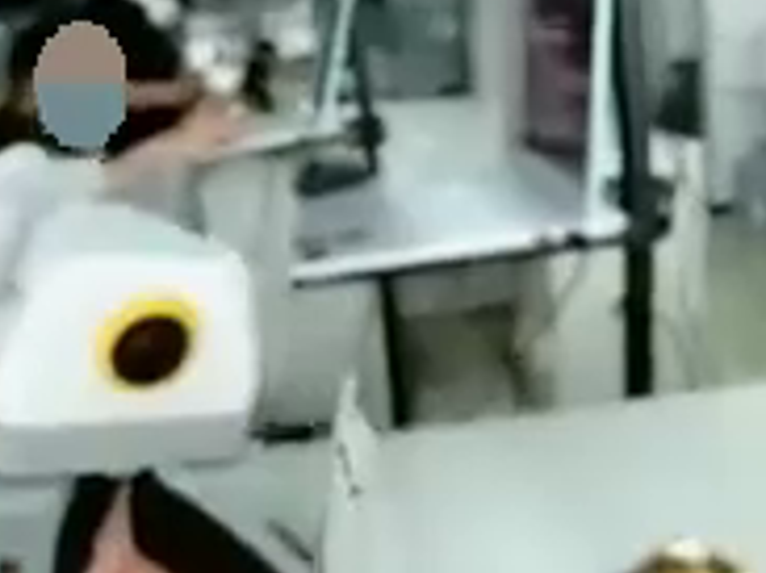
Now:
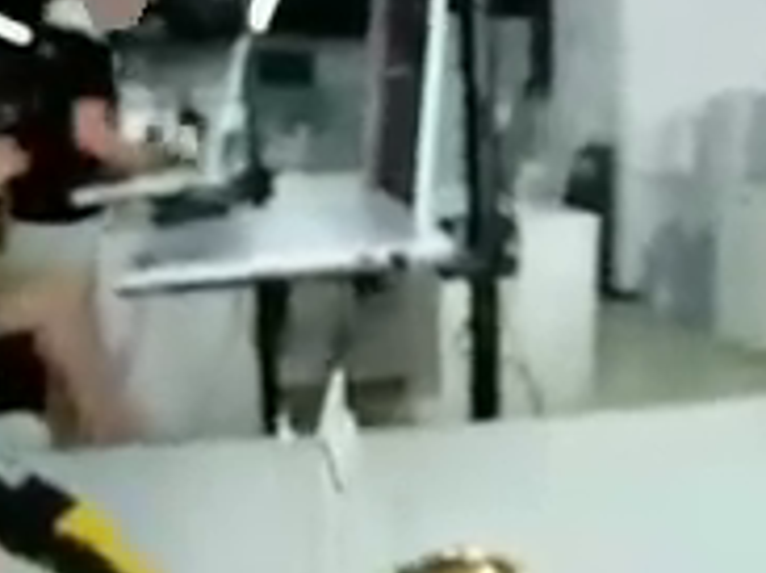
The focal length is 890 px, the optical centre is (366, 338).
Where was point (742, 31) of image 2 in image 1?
out of view
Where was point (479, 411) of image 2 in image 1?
[634, 378]
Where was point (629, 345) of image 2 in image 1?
[729, 262]
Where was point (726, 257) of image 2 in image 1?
out of view
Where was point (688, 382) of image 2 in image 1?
out of view
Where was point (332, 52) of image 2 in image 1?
out of view
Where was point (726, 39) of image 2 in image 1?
out of view
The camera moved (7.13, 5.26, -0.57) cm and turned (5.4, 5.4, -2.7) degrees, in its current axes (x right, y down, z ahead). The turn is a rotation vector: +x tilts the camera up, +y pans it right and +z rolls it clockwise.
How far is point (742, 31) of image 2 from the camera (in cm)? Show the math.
In image 1: out of view, so can't triangulate
Depth ~ 435.5 cm
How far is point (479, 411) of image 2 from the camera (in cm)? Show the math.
In image 1: (634, 378)
Lens distortion: too large to triangulate
Depth ~ 91.0 cm
